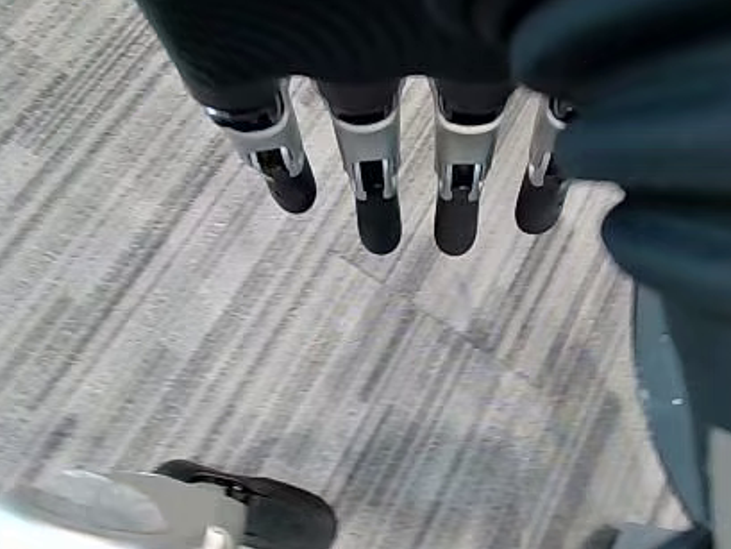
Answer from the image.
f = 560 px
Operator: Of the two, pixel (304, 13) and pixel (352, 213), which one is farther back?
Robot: pixel (352, 213)
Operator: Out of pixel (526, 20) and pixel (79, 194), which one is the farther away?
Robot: pixel (79, 194)
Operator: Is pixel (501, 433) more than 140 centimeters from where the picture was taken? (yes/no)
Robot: no
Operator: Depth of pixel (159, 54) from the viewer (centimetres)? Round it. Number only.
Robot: 62
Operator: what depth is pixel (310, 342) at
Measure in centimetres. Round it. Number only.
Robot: 57
